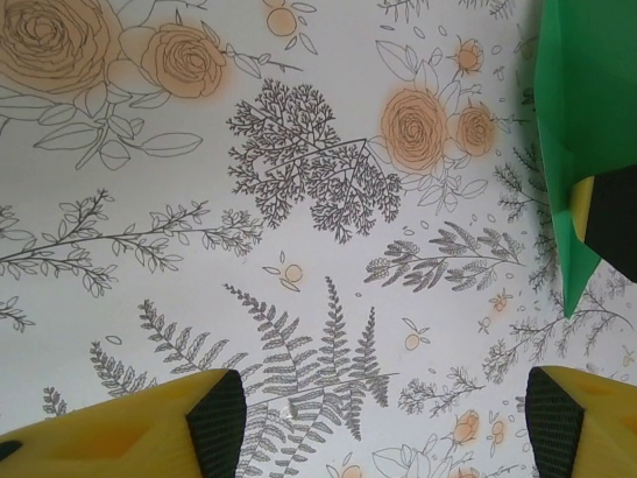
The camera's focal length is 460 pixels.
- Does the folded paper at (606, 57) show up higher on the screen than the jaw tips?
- Yes.
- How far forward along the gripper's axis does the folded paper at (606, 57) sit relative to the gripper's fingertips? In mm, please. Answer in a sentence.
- Along the tool axis, the folded paper at (606, 57) sits beyond the tool tip by 197 mm.
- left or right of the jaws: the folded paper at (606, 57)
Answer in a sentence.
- For alignment with the folded paper at (606, 57), the direction of travel is right.
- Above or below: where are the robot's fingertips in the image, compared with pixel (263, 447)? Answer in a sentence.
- In the image, the robot's fingertips are above pixel (263, 447).
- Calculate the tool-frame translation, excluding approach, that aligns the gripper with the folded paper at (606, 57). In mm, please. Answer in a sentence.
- To line the gripper up with the folded paper at (606, 57) in its own frame, it should move 126 mm right and 44 mm up.
